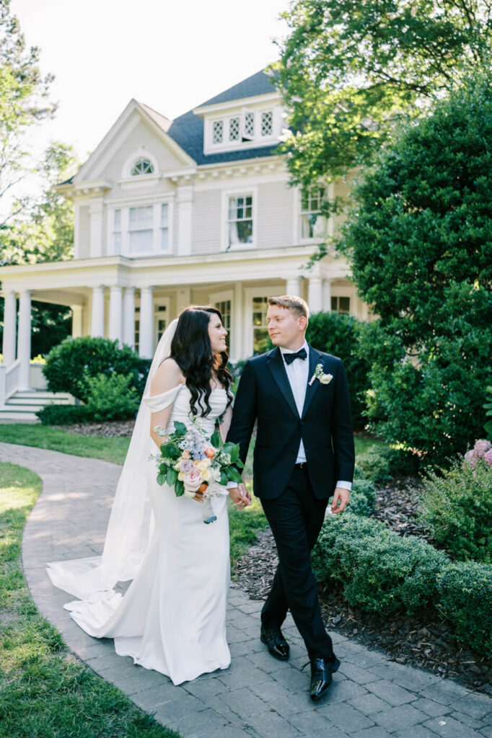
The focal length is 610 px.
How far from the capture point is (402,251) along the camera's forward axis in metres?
7.04

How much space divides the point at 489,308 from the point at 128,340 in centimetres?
1482

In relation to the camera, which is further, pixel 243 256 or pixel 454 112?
pixel 243 256

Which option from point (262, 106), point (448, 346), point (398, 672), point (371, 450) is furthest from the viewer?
point (262, 106)

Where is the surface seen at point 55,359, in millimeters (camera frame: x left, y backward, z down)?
(5199, -16672, -247)

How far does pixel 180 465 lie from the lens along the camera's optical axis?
11.5 ft

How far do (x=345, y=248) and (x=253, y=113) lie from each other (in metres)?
14.8

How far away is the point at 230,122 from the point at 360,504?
18.6 meters

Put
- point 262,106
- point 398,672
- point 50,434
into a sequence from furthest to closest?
point 262,106 > point 50,434 > point 398,672

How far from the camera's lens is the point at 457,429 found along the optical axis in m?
6.78

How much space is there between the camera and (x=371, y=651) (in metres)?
3.89

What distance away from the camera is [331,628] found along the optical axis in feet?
13.9

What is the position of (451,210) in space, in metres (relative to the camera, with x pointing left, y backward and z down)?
(-2.37, -7.04, -1.83)

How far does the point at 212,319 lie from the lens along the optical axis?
3.88 metres

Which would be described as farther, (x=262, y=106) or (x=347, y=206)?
(x=262, y=106)

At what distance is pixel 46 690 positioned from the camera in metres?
3.29

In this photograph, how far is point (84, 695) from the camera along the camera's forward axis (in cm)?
325

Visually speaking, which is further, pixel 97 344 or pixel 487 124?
pixel 97 344

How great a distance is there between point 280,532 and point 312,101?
13.5m

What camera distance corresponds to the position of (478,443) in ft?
19.0

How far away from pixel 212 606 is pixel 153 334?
19.8 m

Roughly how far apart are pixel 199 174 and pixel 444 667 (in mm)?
19052

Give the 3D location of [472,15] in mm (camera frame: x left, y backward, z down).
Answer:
(-4949, -13297, -7719)
